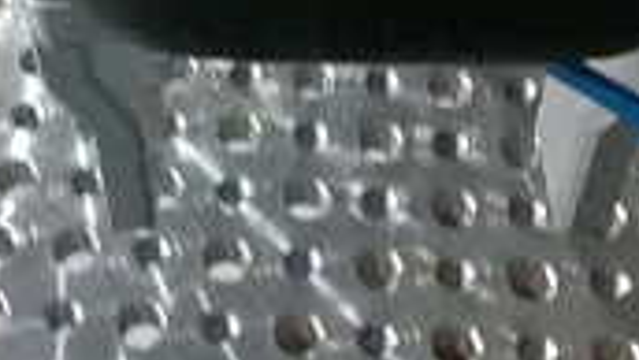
### How far does the spot at (165,302) lie from the point of view of this shot? Report lengths in m. Roughly is fine.
The depth is 0.21 m.

### Work out how far the spot at (247,94) is from the camera's viewpoint. Report lengths in m. Roughly is fine.
0.23 m, roughly.

### What's the camera depth reading for the spot at (180,157)? Report lengths in m. Roughly is fine.
It's 0.22 m away.

### Where along the depth axis is the spot at (362,165), counting from the camera? Report lengths in m. Roughly is fine.
Depth: 0.22 m.

### From this vantage point, how far off is the spot at (325,191)? Report lengths in m. Roughly is fine.
0.22 m or so.

### Tell me the distance between the spot at (261,283) and the spot at (362,165). Report lengths in m. Roughly is fine.
I'd say 0.03 m.

### Can you tell how far the spot at (202,139) is from the camera? Report lengths in m. Roughly is fine.
Looks like 0.22 m.

### What is the distance between the camera and the spot at (261,283)? Report lengths in m. Roughly is fine.
It's 0.21 m away.

